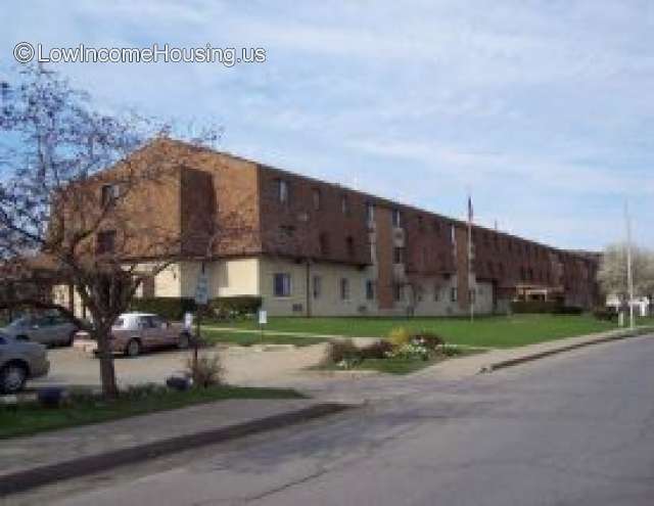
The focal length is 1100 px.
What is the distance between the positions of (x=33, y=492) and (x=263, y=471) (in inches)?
92.8

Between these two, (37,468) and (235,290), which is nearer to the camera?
(37,468)

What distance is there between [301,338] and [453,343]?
5.77 meters

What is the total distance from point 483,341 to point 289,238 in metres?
20.6

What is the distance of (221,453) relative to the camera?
13.4 m

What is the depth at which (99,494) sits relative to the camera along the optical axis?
1049 cm

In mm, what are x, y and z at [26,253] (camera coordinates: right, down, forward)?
(-4705, 0, 17203)

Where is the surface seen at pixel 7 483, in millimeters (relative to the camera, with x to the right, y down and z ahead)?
(-3129, 2253, 10781)

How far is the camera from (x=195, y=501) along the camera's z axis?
982 centimetres

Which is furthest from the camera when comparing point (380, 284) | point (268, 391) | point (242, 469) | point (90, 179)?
point (380, 284)

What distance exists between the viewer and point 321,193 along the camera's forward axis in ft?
214

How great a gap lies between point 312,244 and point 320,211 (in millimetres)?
2821

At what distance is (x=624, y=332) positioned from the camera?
5847 centimetres

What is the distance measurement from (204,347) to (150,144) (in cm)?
2216

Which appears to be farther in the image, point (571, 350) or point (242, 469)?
point (571, 350)

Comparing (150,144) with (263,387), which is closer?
(150,144)

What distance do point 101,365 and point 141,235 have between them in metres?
2.31

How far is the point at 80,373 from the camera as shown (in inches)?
1228

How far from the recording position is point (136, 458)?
12.8m

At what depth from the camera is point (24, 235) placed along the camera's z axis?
17.0m

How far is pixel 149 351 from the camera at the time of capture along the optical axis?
39750mm

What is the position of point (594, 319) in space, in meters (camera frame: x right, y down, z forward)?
(19.40, 4.82, 79.88)

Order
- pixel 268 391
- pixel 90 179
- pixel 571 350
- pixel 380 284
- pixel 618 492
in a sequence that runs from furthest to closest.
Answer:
pixel 380 284
pixel 571 350
pixel 268 391
pixel 90 179
pixel 618 492
